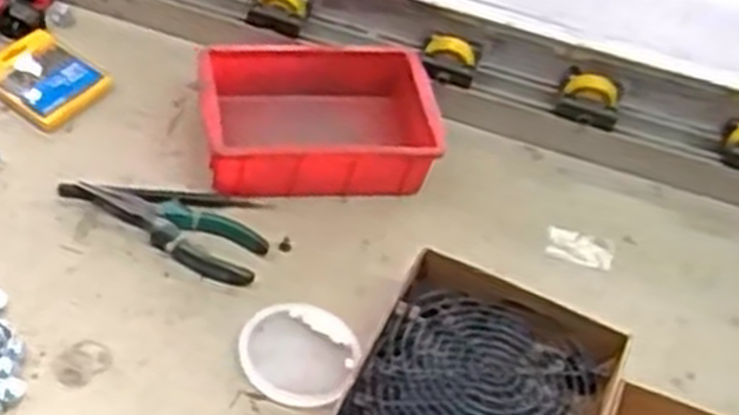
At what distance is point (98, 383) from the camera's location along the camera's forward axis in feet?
2.37

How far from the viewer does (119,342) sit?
0.75 m

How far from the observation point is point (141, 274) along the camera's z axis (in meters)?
0.80

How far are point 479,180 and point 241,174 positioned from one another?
22.2 centimetres

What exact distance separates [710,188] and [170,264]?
49.3cm

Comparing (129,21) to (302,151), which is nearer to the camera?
(302,151)

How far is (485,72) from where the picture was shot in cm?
99.7

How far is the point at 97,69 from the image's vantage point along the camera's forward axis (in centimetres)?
93.1

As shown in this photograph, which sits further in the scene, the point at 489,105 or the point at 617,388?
the point at 489,105

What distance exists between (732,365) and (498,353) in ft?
0.73

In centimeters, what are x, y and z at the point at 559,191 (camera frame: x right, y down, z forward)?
(16.5, -1.3, 96.9)

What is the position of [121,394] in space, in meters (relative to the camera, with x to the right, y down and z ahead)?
(-0.177, 0.134, 0.722)

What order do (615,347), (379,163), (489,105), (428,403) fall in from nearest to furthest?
(428,403) → (615,347) → (379,163) → (489,105)

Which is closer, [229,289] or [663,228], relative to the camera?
[229,289]

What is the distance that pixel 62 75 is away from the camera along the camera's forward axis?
35.78 inches

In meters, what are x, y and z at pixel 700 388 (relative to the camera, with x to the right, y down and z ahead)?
(0.251, 0.141, 0.854)

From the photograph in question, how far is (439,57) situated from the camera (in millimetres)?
968

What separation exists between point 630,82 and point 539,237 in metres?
0.18

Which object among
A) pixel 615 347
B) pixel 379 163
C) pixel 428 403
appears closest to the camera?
pixel 428 403

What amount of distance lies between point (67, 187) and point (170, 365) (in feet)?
0.61

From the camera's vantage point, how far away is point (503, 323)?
2.597 feet

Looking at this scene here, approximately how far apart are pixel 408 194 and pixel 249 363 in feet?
0.76

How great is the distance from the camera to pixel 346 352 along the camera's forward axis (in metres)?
0.79
